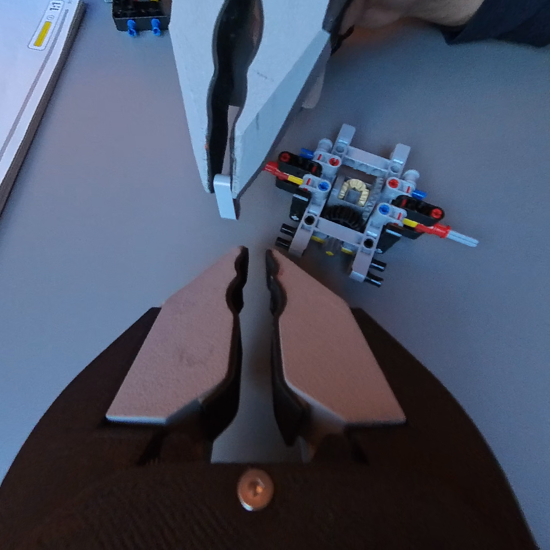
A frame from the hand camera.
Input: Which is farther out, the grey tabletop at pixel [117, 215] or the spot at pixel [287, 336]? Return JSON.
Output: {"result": "grey tabletop at pixel [117, 215]"}
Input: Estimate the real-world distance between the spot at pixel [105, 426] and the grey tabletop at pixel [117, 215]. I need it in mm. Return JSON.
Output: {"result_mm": 132}
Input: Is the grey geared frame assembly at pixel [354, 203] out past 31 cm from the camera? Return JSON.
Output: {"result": false}
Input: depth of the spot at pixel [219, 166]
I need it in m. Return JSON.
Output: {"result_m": 0.13}
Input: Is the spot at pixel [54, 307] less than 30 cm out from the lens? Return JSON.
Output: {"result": true}
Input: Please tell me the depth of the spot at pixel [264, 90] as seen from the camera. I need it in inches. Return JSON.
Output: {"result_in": 4}
